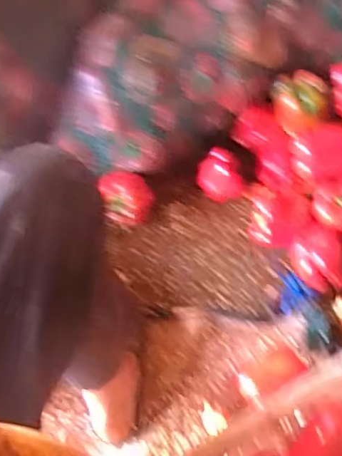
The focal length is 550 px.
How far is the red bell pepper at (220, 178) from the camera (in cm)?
101.9
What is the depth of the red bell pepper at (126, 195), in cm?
99.9
